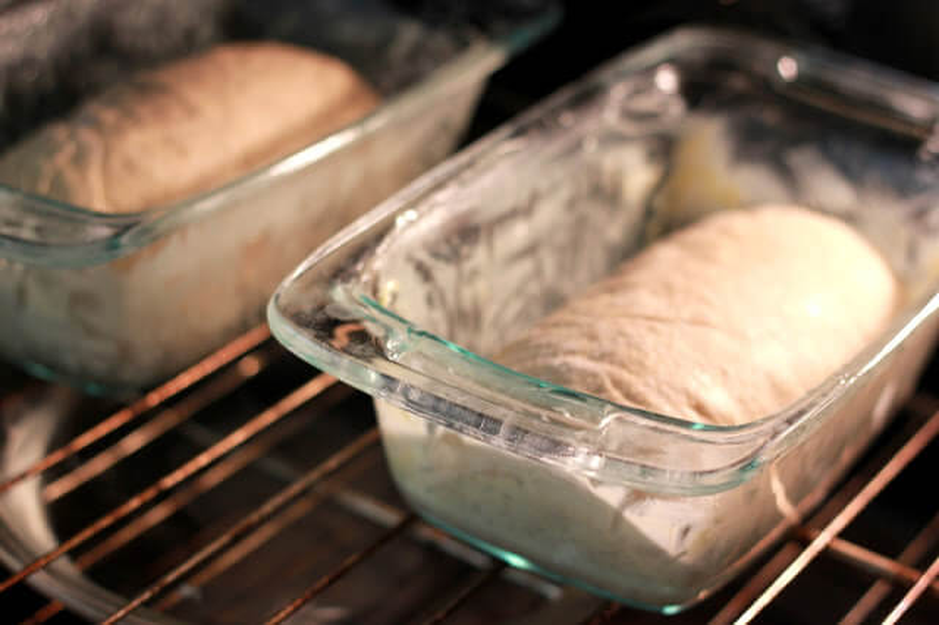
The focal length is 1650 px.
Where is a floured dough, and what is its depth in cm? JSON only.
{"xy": [719, 317], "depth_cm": 46.7}
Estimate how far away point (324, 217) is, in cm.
53.5
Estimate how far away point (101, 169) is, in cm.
52.6
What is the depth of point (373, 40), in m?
0.611
